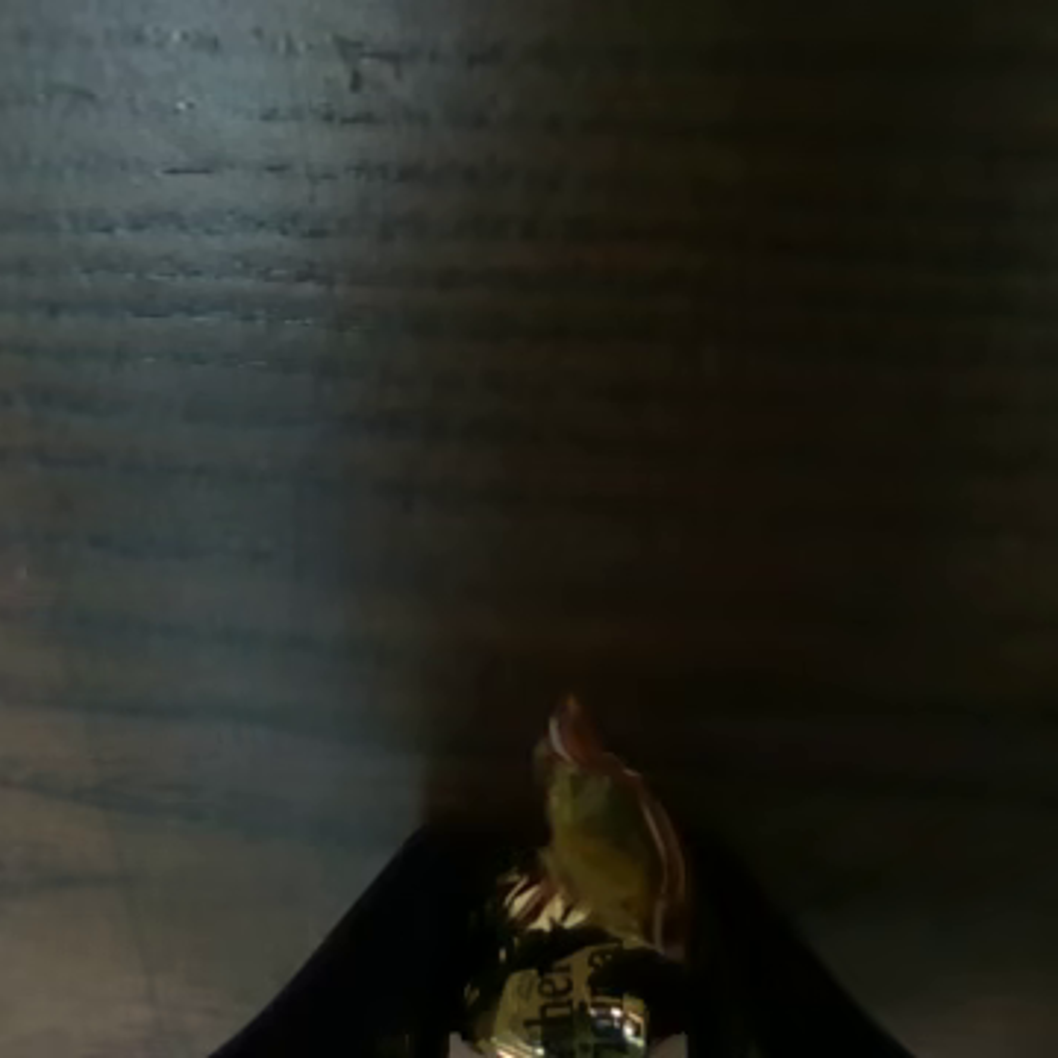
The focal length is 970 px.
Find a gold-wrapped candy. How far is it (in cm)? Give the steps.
Position in the image: (586, 912)
Endpoints: (507, 873), (682, 913)
Apparent size = sqrt((682 - 507)**2 + (913 - 873)**2) = 180 px
Real size ~ 1.5 cm
Depth = focal length * real size / apparent size = 970 * 1.5 / 180 = 8.1 cm
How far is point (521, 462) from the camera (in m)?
0.08
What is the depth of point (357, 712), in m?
0.09
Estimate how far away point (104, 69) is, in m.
0.07
